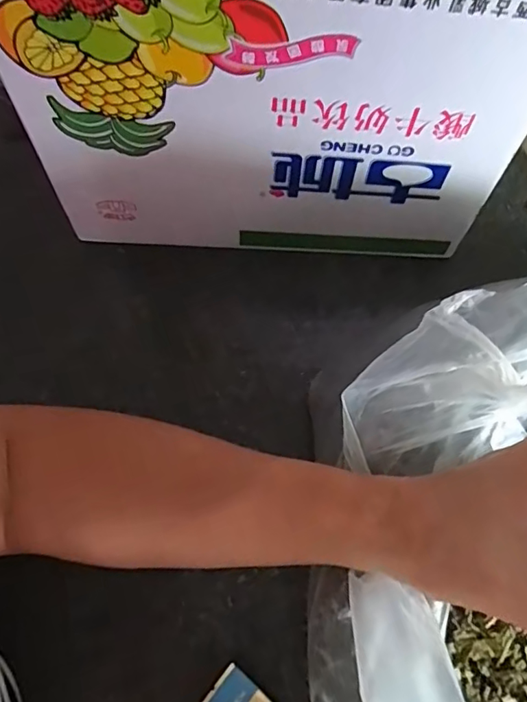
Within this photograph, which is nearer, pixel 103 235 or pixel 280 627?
pixel 280 627

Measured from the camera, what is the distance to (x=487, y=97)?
1.018 feet

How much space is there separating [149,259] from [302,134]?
0.193 meters

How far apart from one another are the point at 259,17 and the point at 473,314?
0.200 m

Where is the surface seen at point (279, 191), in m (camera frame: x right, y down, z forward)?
(0.014, -0.129, 0.404)

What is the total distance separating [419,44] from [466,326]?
0.557 ft

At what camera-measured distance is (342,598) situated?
0.862ft

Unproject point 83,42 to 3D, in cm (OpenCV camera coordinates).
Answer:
(-10.2, -17.7, 29.1)

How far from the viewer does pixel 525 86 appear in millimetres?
301

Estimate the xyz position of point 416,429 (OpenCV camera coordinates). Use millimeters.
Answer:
(83, 41, 276)

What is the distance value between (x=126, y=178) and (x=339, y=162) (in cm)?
16.4

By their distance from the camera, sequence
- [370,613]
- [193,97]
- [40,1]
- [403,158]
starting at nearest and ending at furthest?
[370,613], [40,1], [193,97], [403,158]

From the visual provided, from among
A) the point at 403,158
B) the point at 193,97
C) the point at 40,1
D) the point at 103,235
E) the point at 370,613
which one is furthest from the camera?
the point at 103,235

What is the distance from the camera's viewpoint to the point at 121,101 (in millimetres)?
331

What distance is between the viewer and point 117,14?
0.275 m

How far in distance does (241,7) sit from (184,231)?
0.213 metres

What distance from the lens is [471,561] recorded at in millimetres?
195

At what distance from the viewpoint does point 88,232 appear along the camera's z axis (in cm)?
46.3

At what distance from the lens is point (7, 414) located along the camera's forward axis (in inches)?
12.53

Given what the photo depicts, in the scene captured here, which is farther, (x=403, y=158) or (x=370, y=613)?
(x=403, y=158)

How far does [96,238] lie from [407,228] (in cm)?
27.6

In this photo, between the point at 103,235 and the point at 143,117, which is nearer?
the point at 143,117

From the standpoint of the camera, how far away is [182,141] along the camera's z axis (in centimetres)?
36.1
